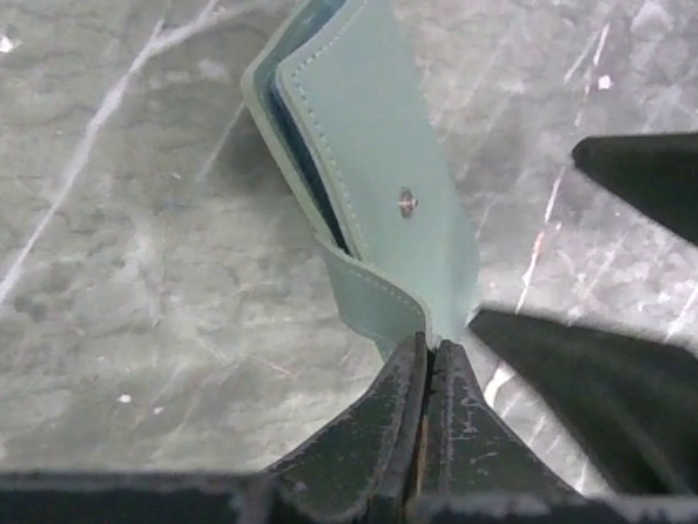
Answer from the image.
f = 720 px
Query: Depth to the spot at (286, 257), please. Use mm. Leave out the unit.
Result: 235
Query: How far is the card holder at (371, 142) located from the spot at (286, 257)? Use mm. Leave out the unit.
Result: 65
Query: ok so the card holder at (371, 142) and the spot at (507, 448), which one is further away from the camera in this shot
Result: card holder at (371, 142)
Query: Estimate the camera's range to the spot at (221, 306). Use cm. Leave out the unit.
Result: 23.0
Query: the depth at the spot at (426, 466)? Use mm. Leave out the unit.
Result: 83
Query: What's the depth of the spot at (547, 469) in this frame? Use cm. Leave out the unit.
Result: 7.8
